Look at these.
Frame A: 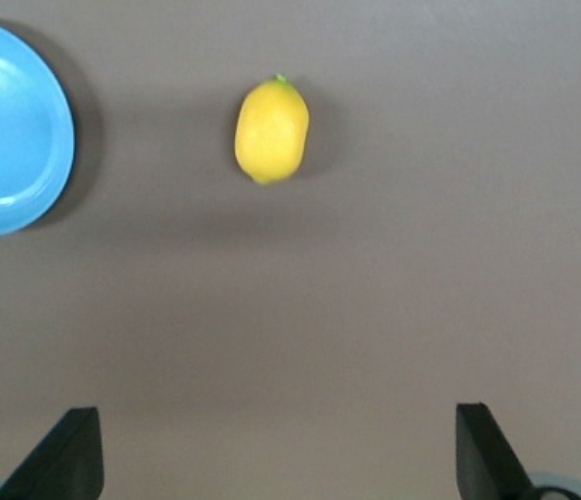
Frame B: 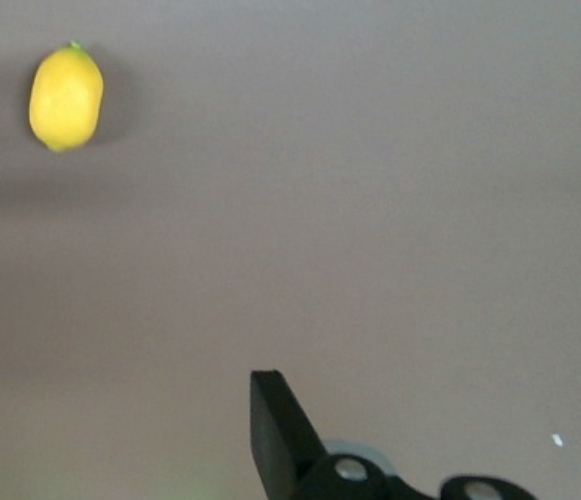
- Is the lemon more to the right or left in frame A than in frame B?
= right
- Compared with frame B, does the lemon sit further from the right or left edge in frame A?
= left
